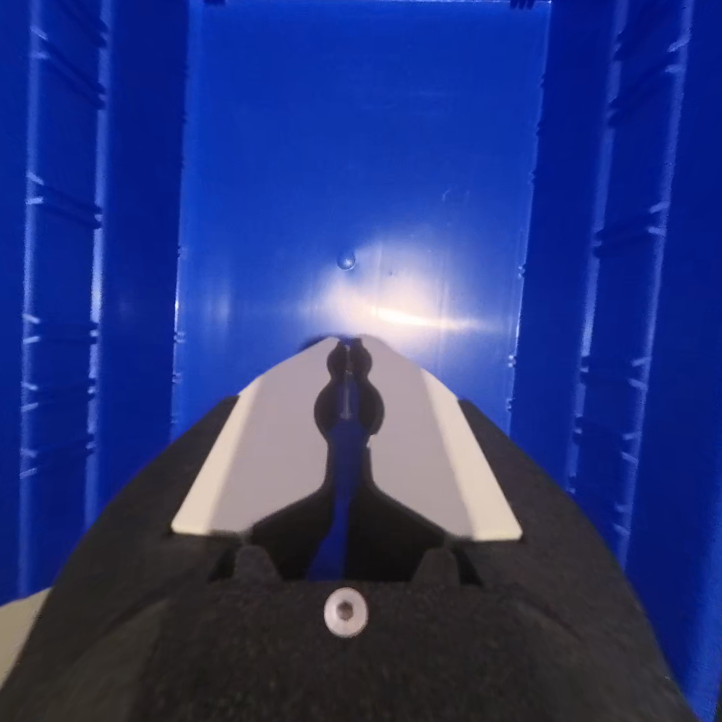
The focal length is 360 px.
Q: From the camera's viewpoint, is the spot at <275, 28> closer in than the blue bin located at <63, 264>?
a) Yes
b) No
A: b
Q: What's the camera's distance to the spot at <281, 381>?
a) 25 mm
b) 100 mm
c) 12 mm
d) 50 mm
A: b
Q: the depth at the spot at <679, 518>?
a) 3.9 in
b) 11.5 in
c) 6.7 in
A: a
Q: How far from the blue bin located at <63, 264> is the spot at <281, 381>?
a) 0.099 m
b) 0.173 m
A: a
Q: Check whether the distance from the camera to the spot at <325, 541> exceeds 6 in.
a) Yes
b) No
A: a
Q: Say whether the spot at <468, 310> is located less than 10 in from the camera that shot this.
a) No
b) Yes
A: b
